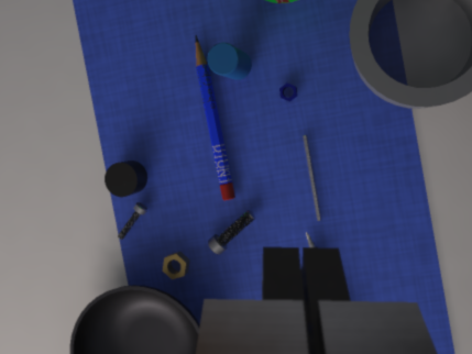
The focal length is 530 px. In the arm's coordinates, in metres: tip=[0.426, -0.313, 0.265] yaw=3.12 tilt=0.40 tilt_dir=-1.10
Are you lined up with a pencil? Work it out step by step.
Pencil: pixel (213, 124)
Going straight down, the gripper lands at: (345, 167)
Error right in the picture ~ -0.105 m
Error up in the picture ~ 0.032 m
Picture right, in the arm's axes = (cos(yaw), sin(yaw)) = (cos(3.12), sin(3.12)) = (-1.000, 0.022)
Picture up, in the arm's axes = (-sin(yaw), cos(yaw)) = (-0.022, -1.000)
Move = error right * picture right + error up * picture up = -0.105 * (-1.000, 0.022) + 0.032 * (-0.022, -1.000) = (0.104, -0.034) m
New position = tip + move = (0.426, -0.313) + (0.104, -0.034) = (0.530, -0.347) m
Distance to move = sqrt(0.104**2 + (-0.034)**2) = 0.109 m
Lined up (within 0.02 m)? 0.109 >= 0.02, so no
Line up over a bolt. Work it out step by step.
Bolt: pixel (230, 233)
Going straight down, the gripper lands at: (345, 167)
Error right in the picture ~ -0.089 m
Error up in the picture ~ -0.055 m
Picture right, in the arm's axes = (cos(yaw), sin(yaw)) = (cos(3.12), sin(3.12)) = (-1.000, 0.022)
Picture up, in the arm's axes = (-sin(yaw), cos(yaw)) = (-0.022, -1.000)
Move = error right * picture right + error up * picture up = -0.089 * (-1.000, 0.022) + (-0.055) * (-0.022, -1.000) = (0.090, 0.053) m
New position = tip + move = (0.426, -0.313) + (0.090, 0.053) = (0.516, -0.260) m
Distance to move = sqrt(0.090**2 + 0.053**2) = 0.104 m
Lined up to begin with (within 0.02 m)? 0.104 >= 0.02, so no
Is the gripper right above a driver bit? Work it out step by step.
Driver bit: pixel (311, 177)
Going straight down, the gripper lands at: (345, 167)
Error right in the picture ~ -0.026 m
Error up in the picture ~ -0.009 m
Picture right, in the arm's axes = (cos(yaw), sin(yaw)) = (cos(3.12), sin(3.12)) = (-1.000, 0.022)
Picture up, in the arm's axes = (-sin(yaw), cos(yaw)) = (-0.022, -1.000)
Move = error right * picture right + error up * picture up = -0.026 * (-1.000, 0.022) + (-0.009) * (-0.022, -1.000) = (0.026, 0.008) m
New position = tip + move = (0.426, -0.313) + (0.026, 0.008) = (0.452, -0.305) m
Distance to move = sqrt(0.026**2 + 0.008**2) = 0.027 m
Lined up (within 0.02 m)? 0.027 >= 0.02, so no
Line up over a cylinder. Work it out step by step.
Cylinder: pixel (229, 61)
Going straight down, the gripper lands at: (345, 167)
Error right in the picture ~ -0.083 m
Error up in the picture ~ 0.078 m
Picture right, in the arm's axes = (cos(yaw), sin(yaw)) = (cos(3.12), sin(3.12)) = (-1.000, 0.022)
Picture up, in the arm's axes = (-sin(yaw), cos(yaw)) = (-0.022, -1.000)
Move = error right * picture right + error up * picture up = -0.083 * (-1.000, 0.022) + 0.078 * (-0.022, -1.000) = (0.081, -0.080) m
New position = tip + move = (0.426, -0.313) + (0.081, -0.080) = (0.507, -0.393) m
Distance to move = sqrt(0.081**2 + (-0.080)**2) = 0.114 m
Lined up to begin with (within 0.02 m)? 0.114 >= 0.02, so no
